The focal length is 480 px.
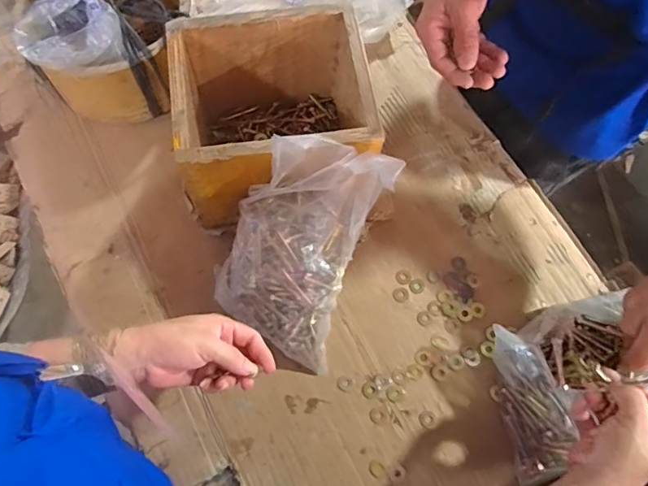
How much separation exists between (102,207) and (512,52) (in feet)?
1.906

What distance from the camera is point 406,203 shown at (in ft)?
2.134

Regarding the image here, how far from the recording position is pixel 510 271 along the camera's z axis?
633 millimetres

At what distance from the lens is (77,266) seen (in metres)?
0.600

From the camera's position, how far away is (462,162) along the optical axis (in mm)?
680

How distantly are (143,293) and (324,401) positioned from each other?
264 millimetres

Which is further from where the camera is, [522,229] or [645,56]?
[522,229]

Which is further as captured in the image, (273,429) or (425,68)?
(425,68)

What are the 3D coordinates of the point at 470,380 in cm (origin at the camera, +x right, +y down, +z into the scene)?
(17.6, 16.6, 58.1)

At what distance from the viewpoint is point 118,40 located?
0.582 m

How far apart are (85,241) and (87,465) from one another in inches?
16.86

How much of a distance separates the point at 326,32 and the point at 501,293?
0.391m

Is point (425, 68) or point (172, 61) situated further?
point (425, 68)

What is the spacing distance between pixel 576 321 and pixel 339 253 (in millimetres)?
314

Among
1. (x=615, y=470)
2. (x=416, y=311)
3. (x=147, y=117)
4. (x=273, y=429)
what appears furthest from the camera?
(x=147, y=117)

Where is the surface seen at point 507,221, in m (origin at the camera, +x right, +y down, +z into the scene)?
(0.247, -0.029, 0.653)

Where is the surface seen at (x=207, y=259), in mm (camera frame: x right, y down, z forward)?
(-149, 21, 601)

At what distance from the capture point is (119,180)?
643 mm

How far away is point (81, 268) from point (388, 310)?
39.7cm

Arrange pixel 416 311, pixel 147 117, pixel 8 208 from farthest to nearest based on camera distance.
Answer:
pixel 8 208 > pixel 147 117 > pixel 416 311

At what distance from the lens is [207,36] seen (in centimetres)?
52.3

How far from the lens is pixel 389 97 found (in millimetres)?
714

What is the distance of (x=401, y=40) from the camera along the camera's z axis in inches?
29.50
